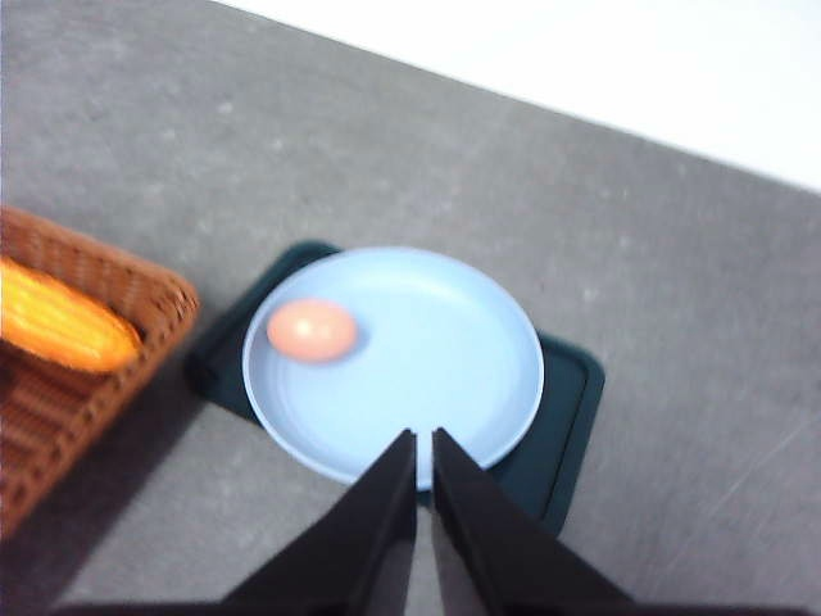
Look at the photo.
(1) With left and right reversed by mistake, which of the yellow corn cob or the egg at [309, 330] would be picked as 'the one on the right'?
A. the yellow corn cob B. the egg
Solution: A. the yellow corn cob
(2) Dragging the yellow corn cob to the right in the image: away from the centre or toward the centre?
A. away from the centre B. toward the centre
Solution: B. toward the centre
